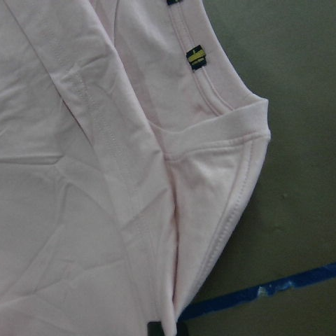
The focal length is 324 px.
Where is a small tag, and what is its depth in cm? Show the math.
Location: (195, 57)
Edges: (192, 48), (201, 66)
Apparent span = √((201 - 192)² + (66 - 48)²) = 20 px
Actual span ≈ 1.5 cm
Depth = focal length · actual span / apparent span = 324 · 1.5 / 20 = 24.3 cm
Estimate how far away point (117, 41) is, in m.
0.239
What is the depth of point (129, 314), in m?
0.237
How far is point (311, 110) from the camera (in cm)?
22.2
